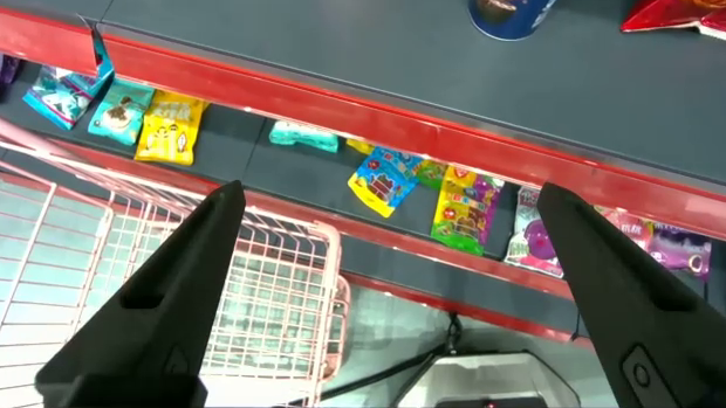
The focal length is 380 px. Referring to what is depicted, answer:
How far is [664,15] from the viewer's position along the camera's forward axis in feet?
1.100

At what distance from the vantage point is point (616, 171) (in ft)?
1.024

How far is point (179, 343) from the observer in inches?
3.27

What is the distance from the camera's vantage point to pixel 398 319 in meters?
1.084

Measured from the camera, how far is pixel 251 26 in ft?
1.114

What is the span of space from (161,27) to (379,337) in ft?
3.076

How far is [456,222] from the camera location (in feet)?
2.265

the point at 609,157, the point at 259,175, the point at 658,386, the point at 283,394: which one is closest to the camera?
the point at 658,386

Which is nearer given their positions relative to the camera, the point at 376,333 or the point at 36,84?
the point at 36,84

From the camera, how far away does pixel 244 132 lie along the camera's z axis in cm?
75.7

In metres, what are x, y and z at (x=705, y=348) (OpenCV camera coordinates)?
(0.063, 0.027, 0.070)

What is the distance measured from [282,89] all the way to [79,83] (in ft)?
2.235

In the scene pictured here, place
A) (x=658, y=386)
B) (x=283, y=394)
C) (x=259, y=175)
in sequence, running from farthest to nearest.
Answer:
1. (x=283, y=394)
2. (x=259, y=175)
3. (x=658, y=386)

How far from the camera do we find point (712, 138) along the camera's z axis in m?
0.316

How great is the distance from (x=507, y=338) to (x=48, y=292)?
1349 mm

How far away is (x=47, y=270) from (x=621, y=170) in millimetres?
1455

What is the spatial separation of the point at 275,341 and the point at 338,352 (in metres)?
0.195

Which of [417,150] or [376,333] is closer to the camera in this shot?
[417,150]

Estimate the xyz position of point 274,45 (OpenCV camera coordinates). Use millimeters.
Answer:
(-76, -137, 334)

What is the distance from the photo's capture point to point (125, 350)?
7.0 centimetres

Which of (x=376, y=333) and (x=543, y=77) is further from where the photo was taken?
(x=376, y=333)

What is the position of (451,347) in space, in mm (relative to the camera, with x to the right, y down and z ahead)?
(241, 392, 1038)

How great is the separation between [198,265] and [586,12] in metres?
0.409
